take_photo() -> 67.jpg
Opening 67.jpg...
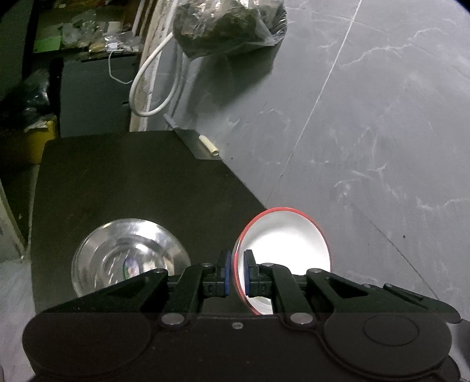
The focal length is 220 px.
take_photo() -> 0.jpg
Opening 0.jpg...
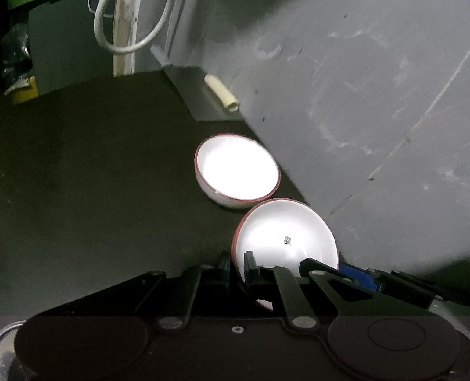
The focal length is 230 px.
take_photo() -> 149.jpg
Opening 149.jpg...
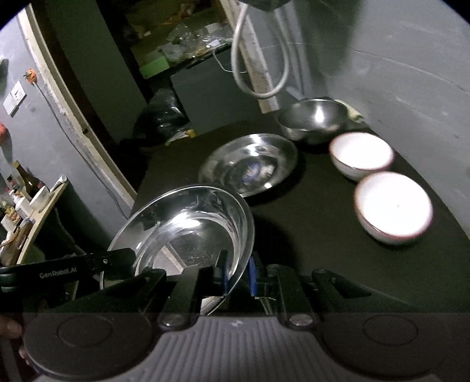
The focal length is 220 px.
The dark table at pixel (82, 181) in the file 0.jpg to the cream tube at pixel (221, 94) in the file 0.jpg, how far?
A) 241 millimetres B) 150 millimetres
A
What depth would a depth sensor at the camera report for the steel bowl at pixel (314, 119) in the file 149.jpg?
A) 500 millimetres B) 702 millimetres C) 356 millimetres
C
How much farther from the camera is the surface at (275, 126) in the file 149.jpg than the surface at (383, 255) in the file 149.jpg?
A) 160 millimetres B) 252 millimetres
B
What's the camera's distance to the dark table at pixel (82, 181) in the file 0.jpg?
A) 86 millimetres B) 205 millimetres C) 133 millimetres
B
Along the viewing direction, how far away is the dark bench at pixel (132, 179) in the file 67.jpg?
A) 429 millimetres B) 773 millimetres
A
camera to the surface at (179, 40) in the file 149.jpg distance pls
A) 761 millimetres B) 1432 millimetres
B
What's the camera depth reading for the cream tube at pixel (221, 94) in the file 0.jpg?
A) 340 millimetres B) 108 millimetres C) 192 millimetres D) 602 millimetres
A
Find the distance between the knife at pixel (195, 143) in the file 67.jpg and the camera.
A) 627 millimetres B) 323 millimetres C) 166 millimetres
A
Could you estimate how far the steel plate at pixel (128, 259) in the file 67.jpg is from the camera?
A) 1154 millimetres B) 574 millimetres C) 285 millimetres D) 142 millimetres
C
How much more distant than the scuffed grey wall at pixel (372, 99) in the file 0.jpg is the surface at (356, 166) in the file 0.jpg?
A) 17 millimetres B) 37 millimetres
B
